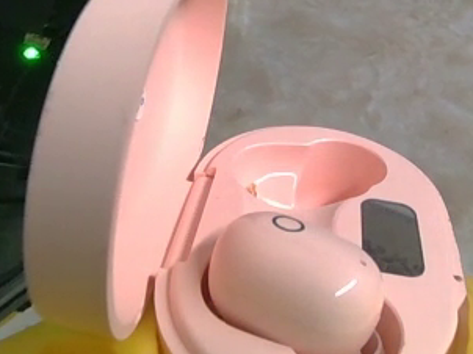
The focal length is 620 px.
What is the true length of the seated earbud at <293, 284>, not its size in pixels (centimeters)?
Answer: 2.1 centimeters
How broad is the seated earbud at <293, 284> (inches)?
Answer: 0.5 inches
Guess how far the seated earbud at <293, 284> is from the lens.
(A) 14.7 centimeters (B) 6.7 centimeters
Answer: B
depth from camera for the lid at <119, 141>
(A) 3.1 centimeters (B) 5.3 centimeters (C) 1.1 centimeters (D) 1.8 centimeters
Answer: B
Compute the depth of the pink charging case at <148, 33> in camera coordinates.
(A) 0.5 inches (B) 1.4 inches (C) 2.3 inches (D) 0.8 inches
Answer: C
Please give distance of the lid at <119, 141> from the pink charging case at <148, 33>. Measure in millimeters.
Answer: 11 millimeters
